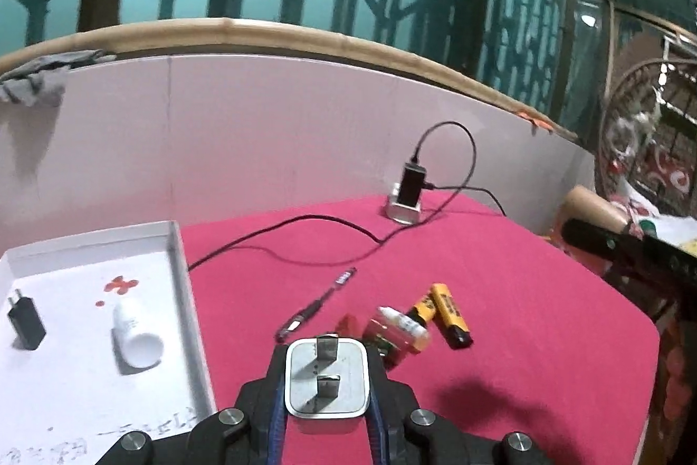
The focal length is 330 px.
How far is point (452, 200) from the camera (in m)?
0.67
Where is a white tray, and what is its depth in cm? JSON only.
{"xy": [59, 401], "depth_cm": 18.3}
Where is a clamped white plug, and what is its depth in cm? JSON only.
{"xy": [326, 376], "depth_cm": 9.2}
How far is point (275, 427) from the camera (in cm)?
7.7
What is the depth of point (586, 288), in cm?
44.0
